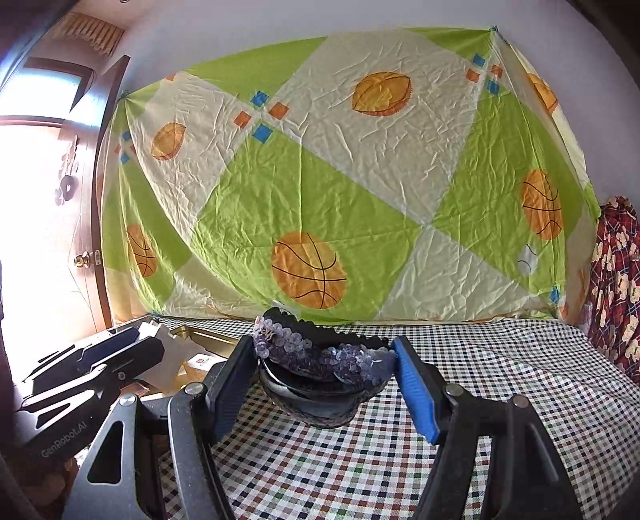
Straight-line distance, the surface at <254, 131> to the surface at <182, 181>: 22.3 cm.
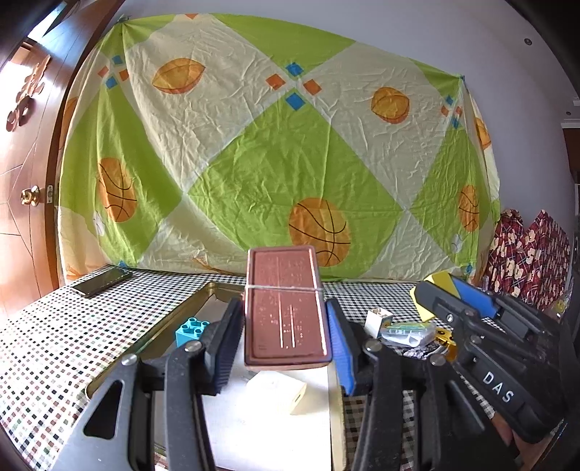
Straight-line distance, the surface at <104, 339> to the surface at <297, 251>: 29.8 cm.
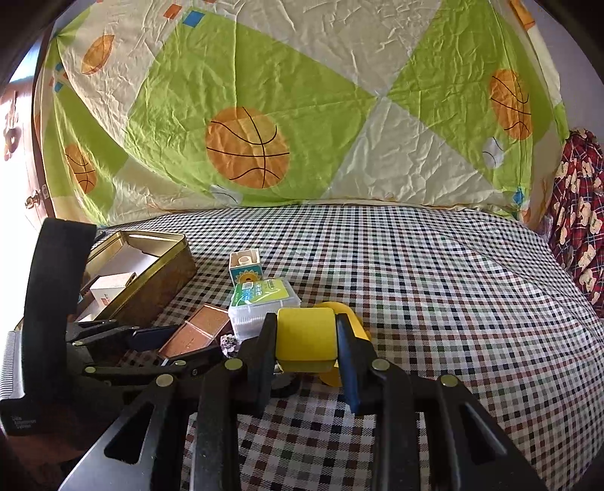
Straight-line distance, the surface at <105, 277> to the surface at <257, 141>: 31.9 cm.
